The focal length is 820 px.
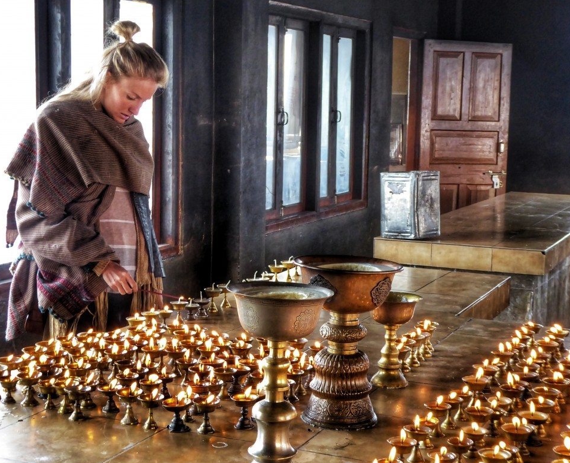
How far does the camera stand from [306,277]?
2.42m

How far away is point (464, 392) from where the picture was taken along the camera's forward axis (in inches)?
101

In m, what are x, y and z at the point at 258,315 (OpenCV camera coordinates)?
(-0.06, 0.20, 1.96)

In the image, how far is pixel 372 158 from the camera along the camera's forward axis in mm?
8991

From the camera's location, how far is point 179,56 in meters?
5.93

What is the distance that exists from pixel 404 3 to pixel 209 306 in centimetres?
653

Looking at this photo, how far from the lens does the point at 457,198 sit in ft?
34.1

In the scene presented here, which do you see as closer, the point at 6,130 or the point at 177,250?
the point at 6,130

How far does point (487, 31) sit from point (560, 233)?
5372mm

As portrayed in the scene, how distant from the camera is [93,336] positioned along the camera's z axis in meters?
3.07

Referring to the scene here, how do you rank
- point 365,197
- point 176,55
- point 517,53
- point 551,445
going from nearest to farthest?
1. point 551,445
2. point 176,55
3. point 365,197
4. point 517,53

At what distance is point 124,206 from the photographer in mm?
3159

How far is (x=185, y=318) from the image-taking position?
3.79 m

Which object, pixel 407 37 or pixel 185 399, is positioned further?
pixel 407 37

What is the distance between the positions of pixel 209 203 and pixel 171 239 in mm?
538

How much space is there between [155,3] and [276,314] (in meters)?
4.31

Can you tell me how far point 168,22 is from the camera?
584 centimetres

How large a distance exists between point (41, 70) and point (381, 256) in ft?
9.02

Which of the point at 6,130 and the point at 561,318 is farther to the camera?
the point at 561,318

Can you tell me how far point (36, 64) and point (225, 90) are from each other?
1882mm

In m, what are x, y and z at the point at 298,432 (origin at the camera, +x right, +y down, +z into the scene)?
(0.04, 0.59, 2.41)

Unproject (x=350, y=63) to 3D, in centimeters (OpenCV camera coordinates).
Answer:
(68, -175, 860)

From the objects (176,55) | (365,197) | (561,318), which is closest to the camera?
(176,55)
